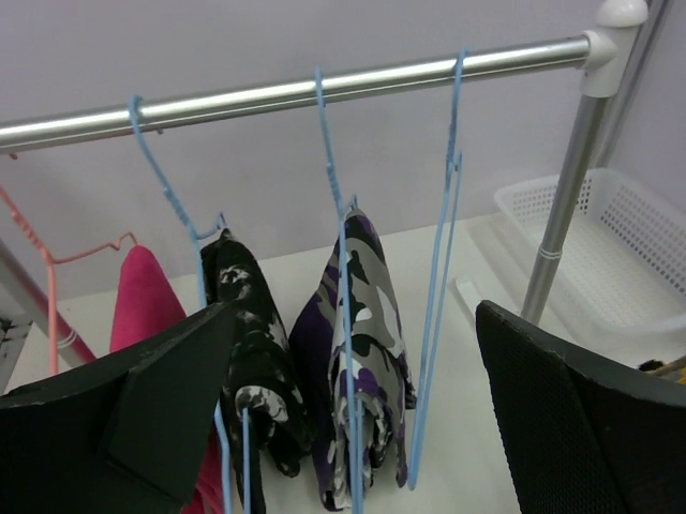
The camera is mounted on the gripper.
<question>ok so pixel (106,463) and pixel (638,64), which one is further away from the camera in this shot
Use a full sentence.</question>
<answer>Comparing how far pixel (106,463) and pixel (638,64) are from the camera, the farther is pixel (638,64).</answer>
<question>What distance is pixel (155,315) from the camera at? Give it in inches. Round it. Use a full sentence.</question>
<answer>Pixel (155,315) lies at roughly 18 in from the camera.</answer>
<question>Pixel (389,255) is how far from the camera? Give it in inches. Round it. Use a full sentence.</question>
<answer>In this image, the depth of pixel (389,255) is roughly 32 in.</answer>
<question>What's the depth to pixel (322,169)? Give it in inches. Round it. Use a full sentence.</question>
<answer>Pixel (322,169) appears at a camera distance of 29 in.</answer>
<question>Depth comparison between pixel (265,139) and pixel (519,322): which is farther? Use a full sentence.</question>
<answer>Of the two, pixel (265,139) and pixel (519,322), the farther is pixel (265,139).</answer>
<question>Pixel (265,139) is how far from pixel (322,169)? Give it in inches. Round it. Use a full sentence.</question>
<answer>The direct distance between pixel (322,169) and pixel (265,139) works out to 4 in.</answer>
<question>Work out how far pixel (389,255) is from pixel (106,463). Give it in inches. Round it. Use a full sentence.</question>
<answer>The estimated distance from pixel (106,463) to pixel (389,255) is 30 in.</answer>
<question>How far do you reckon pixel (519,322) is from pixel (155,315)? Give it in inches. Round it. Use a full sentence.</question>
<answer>distance from pixel (519,322) to pixel (155,315) is roughly 17 in</answer>
